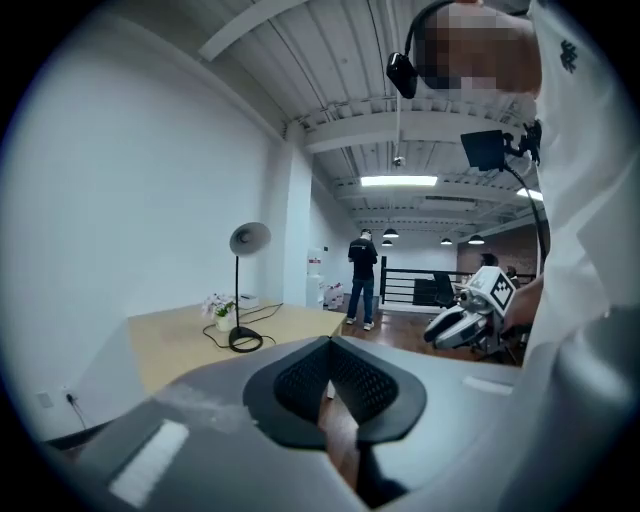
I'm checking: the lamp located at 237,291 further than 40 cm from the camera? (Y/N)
Y

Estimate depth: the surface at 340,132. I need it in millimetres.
1556 mm

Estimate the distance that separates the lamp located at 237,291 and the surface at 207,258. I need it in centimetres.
62.5 cm

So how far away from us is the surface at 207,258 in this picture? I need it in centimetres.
99.1 cm

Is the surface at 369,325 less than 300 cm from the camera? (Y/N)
Y

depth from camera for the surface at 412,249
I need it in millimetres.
4323 mm

